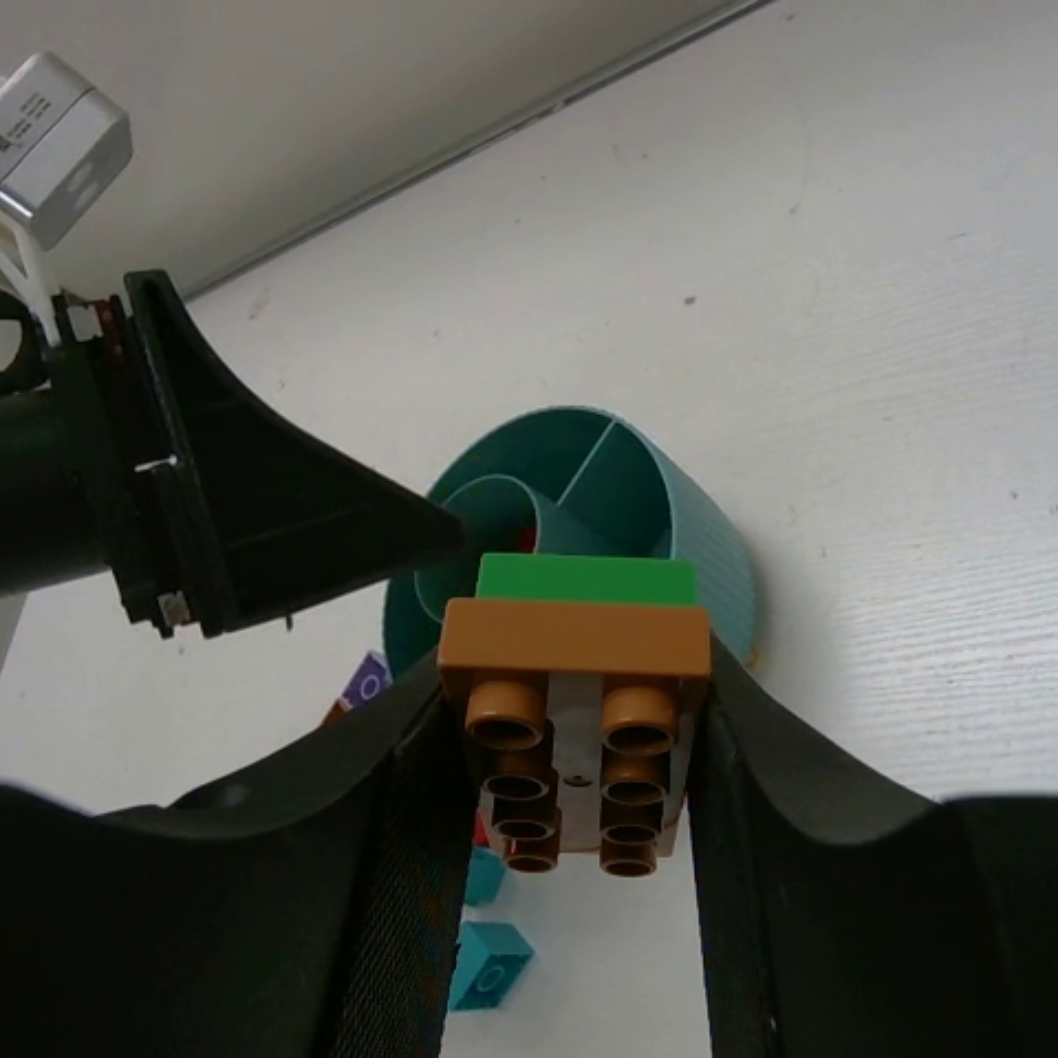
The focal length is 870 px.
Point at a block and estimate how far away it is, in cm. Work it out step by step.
Pixel: (494, 953)
Endpoints: (485, 1009), (498, 924)
Size in the image = sqrt((498 - 485)**2 + (1009 - 924)**2) = 86 px
Actual size ~ 3.8 cm
Depth = focal length * actual size / size in the image = 870 * 3.8 / 86 = 38.4 cm
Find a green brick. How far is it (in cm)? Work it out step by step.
Pixel: (547, 578)
Endpoints: (479, 575), (693, 582)
Size in the image = sqrt((693 - 479)**2 + (582 - 575)**2) = 214 px
Actual size ~ 3.1 cm
Depth = focal length * actual size / size in the image = 870 * 3.1 / 214 = 12.6 cm
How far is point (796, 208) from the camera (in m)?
0.470
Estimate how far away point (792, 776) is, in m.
0.082
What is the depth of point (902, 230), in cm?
42.7
